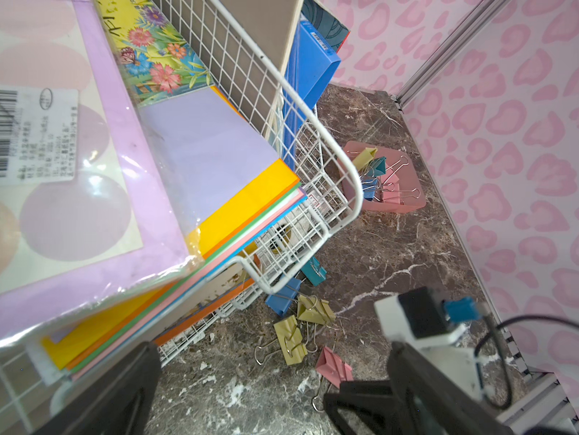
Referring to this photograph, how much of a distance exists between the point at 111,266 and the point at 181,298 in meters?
0.03

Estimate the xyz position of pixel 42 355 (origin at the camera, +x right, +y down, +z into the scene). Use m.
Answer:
(-0.095, 0.049, 0.087)

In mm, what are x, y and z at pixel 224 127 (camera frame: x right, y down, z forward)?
(-45, -58, 163)

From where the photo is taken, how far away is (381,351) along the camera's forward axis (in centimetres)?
39.2

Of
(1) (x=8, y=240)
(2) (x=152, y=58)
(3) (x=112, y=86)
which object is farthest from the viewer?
(2) (x=152, y=58)

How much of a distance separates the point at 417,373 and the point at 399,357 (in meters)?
0.01

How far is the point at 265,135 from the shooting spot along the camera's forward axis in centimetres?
17.8

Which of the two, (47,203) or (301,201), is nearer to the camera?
(47,203)

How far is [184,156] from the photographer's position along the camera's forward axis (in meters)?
0.14

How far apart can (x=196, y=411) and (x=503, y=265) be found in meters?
0.71

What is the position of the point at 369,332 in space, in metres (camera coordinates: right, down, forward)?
(0.126, 0.171, 0.397)

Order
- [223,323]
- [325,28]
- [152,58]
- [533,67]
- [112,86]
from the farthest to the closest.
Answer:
[533,67] → [223,323] → [325,28] → [152,58] → [112,86]

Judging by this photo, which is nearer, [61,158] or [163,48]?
[61,158]

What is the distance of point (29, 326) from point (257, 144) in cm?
14.0

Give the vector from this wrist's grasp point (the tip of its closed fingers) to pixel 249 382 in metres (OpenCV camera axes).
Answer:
(-0.043, 0.139, 0.201)

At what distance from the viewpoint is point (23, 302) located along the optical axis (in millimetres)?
80

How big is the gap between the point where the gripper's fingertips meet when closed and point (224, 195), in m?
0.09

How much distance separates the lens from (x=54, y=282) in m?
0.09

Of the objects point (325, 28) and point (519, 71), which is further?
point (519, 71)

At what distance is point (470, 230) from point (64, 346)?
81.0 centimetres

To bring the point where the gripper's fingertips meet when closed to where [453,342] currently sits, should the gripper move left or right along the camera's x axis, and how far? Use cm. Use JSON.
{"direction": "right", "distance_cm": 11.6}

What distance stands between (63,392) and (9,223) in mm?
64

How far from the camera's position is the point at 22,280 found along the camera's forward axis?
81mm

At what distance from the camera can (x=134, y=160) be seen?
0.11 metres

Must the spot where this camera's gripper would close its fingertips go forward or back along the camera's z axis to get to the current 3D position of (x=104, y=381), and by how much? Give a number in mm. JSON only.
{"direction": "back", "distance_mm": 28}

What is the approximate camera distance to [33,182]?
9.3 centimetres

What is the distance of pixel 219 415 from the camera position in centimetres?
27.1
